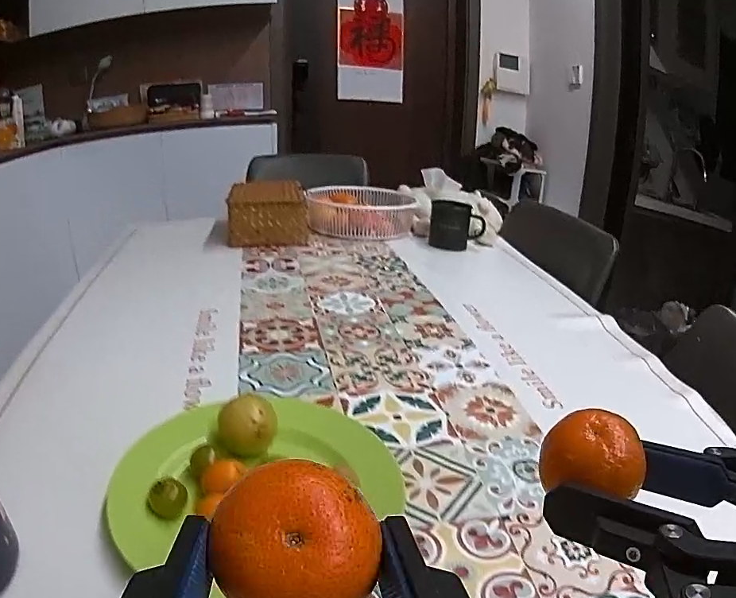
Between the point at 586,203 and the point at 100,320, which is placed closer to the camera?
the point at 100,320

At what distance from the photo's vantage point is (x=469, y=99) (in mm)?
2292

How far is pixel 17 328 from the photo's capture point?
49.35 inches

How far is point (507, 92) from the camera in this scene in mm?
2308

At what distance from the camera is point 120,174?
1.783 meters

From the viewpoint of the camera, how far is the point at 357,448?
381 mm

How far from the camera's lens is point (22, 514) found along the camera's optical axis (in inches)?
11.22

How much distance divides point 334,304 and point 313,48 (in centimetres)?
199.3

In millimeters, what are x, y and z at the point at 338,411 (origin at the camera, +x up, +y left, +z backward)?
(-98, 26, -419)

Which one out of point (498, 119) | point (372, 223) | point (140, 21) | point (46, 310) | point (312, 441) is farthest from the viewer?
point (498, 119)

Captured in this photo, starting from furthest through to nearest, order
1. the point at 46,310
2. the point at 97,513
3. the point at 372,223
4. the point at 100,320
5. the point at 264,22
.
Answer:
the point at 264,22
the point at 46,310
the point at 372,223
the point at 100,320
the point at 97,513

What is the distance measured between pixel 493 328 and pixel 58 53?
2248mm

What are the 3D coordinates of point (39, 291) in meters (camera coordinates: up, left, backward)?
(0.079, 1.126, -1.431)

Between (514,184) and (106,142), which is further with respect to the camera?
(514,184)

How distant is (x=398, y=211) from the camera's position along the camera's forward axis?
1050 millimetres

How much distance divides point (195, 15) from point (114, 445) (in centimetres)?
201.6

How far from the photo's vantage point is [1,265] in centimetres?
118.0

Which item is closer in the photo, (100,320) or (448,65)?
(100,320)

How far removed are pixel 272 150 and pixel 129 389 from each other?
1.620 meters

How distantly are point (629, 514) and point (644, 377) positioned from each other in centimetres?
55.9

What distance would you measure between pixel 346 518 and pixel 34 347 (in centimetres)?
61.8

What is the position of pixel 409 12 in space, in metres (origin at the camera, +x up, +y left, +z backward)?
(1.507, -0.267, -2.234)

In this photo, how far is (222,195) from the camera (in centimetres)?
192.8
